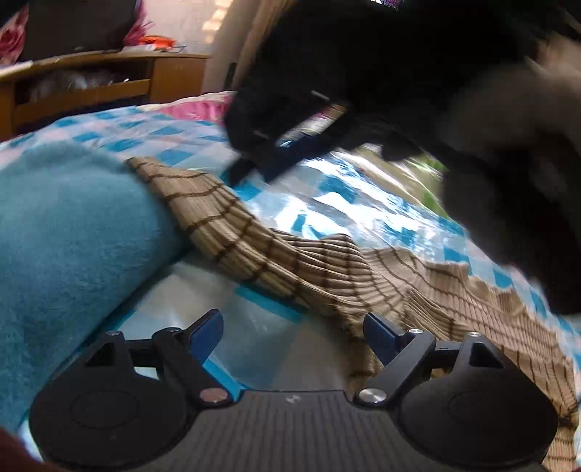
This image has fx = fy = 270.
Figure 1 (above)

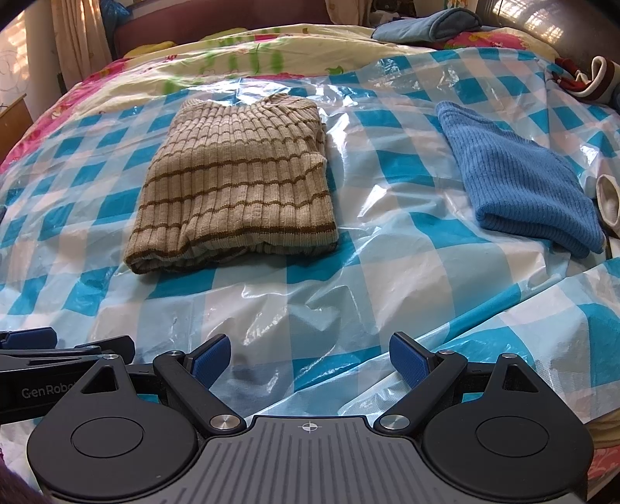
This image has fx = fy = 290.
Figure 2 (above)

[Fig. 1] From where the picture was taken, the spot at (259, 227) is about 230 mm away.
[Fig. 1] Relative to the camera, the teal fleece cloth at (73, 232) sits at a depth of 124 mm.
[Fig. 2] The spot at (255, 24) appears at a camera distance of 1416 mm.
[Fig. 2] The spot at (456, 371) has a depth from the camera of 73 mm.
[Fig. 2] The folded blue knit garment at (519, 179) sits 227 mm from the camera.
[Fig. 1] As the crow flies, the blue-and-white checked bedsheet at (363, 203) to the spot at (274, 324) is 272 mm.
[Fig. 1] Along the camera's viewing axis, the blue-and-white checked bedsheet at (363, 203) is 395 mm out.
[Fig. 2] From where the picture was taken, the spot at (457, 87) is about 402 mm away.
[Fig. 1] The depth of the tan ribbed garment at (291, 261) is 218 mm.
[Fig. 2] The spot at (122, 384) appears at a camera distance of 62 mm.
